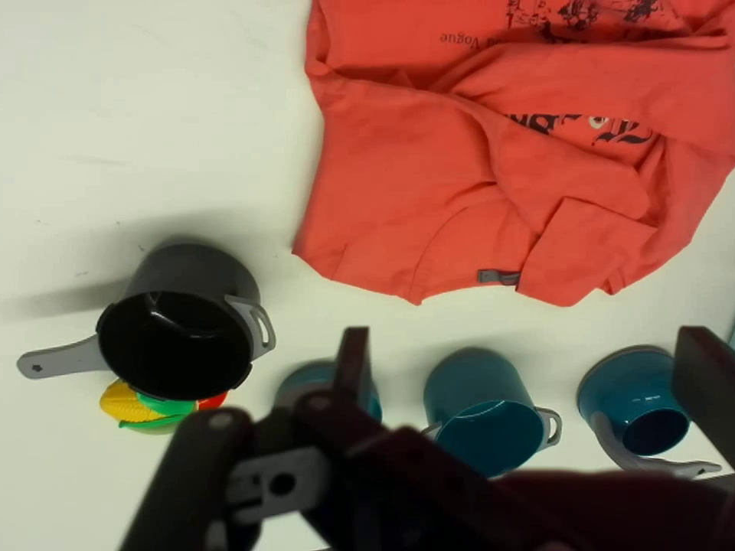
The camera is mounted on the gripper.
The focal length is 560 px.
Relative to the camera, is the point at x=456, y=151 farther off than the point at x=477, y=481?
A: No
B: Yes
Answer: B
Tell me: the point at x=494, y=113 or the point at x=599, y=523, which is nearer the camera?
A: the point at x=599, y=523
B: the point at x=494, y=113
Answer: A
How much distance separates the camera from the point at x=232, y=369?
A: 18.9 inches
B: 34.7 inches
Answer: A
For the log: distance between the point at x=232, y=369 and the point at x=599, y=523?
A: 16.8 inches
B: 7.8 inches
Answer: A
Depth reading at the point at x=132, y=196?
A: 9.3 inches
B: 4.8 inches
C: 2.4 inches
D: 18.4 inches
Answer: D
Along the viewing direction, how far away is the point at x=259, y=236?
A: 19.5 inches
B: 9.2 inches
Answer: A
How long would a straight line from the point at x=132, y=196 to the point at x=456, y=151 be?
A: 10.3 inches
B: 21.0 inches
C: 14.8 inches
Answer: A
